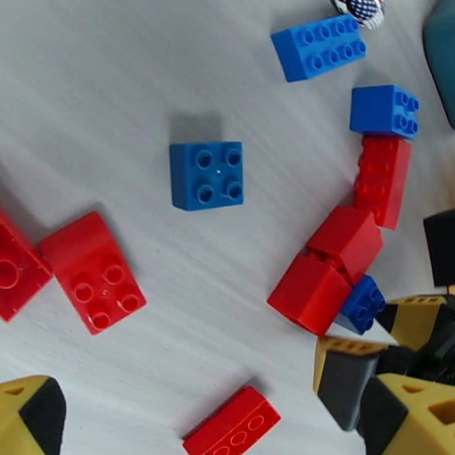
Operator: Wedging a spacer between the curved red brick at pixel (93, 269) and the small red brick at pixel (232, 427), should it be placed just left or right of the curved red brick at pixel (93, 269) in the image?
Robot: right
Operator: Using the usual image convention with the origin at the top-left corner, which has a smaller row index: the small red brick at pixel (232, 427) or the square blue brick at pixel (207, 175)?
Robot: the square blue brick
Operator: For the shortest reach from an image edge to the curved red brick at pixel (93, 269), should the arm enter from the right or left edge?
Robot: left
